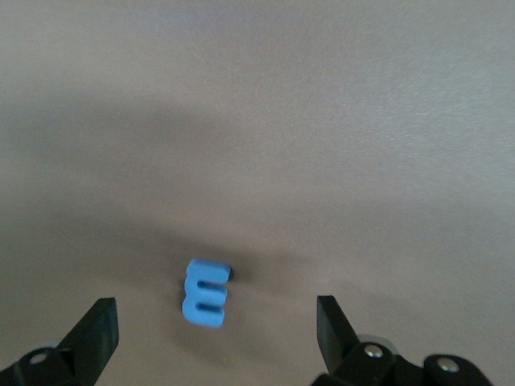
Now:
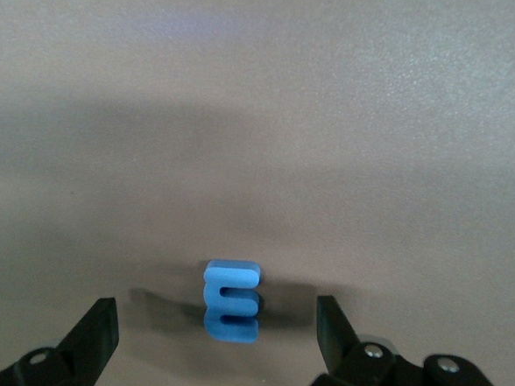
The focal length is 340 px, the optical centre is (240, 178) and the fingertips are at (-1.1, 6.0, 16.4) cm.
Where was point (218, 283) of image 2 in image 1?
[197, 277]
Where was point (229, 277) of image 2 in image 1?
[206, 272]
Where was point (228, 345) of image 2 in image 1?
[199, 327]
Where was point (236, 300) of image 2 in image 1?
[209, 292]
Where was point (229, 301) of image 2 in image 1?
[204, 292]
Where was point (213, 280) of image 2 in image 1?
[193, 274]
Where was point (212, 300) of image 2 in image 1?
[191, 291]
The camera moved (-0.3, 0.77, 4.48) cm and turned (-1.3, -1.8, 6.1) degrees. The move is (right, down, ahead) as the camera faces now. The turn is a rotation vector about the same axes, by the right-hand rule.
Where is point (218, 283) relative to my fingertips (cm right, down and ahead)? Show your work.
Match in image 1: (197, 277)
Lens distortion: small
Without the rotation = (197, 277) rotated by (1.3, 1.8, -6.1) degrees = (218, 272)
Parallax in y = 272 - 283 = -11 px
Pixels from centre = 272 - 178 = 94 px
Depth = (focal length * move down - pixels from centre * move ahead) / parallax = (340 * 0.77 - 94 * 4.48) / (-11) = (261.8 - 421.12) / (-11) = -159.32 / (-11) = 14.5 cm
Right of the camera = (x - centre x) * depth / focal length = (218 - 240) * 14.5 / 340 = -0.9 cm
Down from the camera = (y - centre y) * depth / focal length = (283 - 178) * 14.5 / 340 = 4.5 cm
Offset = (right, down, depth) - fingertips = (-0.9, 4.5, 14.5) - (-1.1, 6.0, 16.4) = (0.2, -1.5, -1.9) cm
Between the fingers? maybe
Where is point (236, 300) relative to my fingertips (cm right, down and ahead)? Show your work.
Match in image 1: (209, 292)
Lens distortion: small
Without the rotation = (209, 292) rotated by (1.3, 1.8, -6.1) degrees = (232, 285)
Parallax in y = 285 - 300 = -15 px
Pixels from centre = 285 - 178 = 107 px
Depth = (focal length * move down - pixels from centre * move ahead) / parallax = (340 * 0.77 - 107 * 4.48) / (-15) = (261.8 - 479.36) / (-15) = -217.56 / (-15) = 14.5 cm
Right of the camera = (x - centre x) * depth / focal length = (236 - 240) * 14.5 / 340 = -0.2 cm
Down from the camera = (y - centre y) * depth / focal length = (300 - 178) * 14.5 / 340 = 5.2 cm
Offset = (right, down, depth) - fingertips = (-0.2, 5.2, 14.5) - (-1.1, 6.0, 16.4) = (0.9, -0.8, -1.9) cm
Between the fingers? yes
